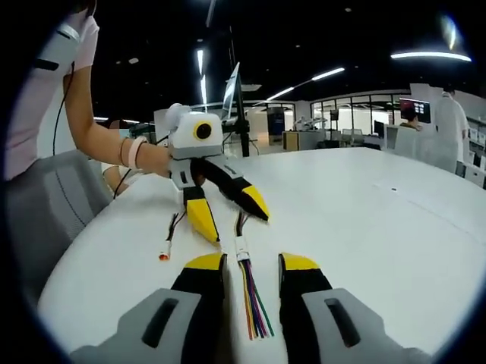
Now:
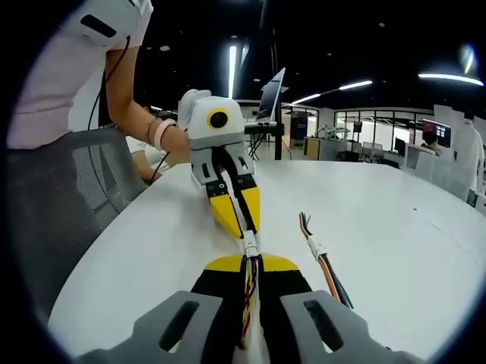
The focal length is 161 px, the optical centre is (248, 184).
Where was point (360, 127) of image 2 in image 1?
[337, 115]
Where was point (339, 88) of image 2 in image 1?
[312, 79]
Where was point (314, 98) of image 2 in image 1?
[288, 92]
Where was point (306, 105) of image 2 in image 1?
[281, 99]
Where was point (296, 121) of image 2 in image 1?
[273, 117]
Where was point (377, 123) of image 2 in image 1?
[354, 109]
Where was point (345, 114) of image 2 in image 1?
[321, 104]
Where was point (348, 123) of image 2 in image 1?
[325, 113]
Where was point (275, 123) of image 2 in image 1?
[234, 120]
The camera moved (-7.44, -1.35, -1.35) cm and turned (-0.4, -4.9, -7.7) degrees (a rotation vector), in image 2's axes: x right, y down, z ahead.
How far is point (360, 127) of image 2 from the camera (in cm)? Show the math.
In image 1: (337, 115)
Lens distortion: too large to triangulate
Estimated depth ≈ 375.2 cm
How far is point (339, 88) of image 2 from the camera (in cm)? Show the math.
In image 1: (312, 79)
Lens distortion: too large to triangulate
Estimated depth ≈ 376.7 cm
